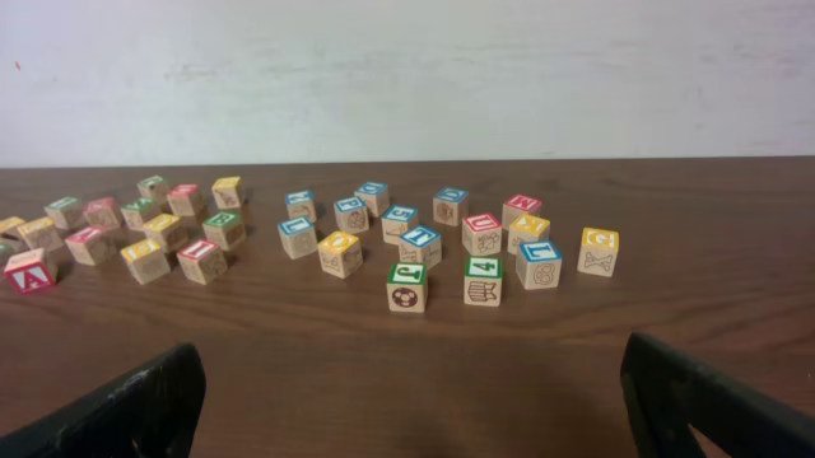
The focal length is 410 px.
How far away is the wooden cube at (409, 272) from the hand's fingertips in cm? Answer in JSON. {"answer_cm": 25.2}
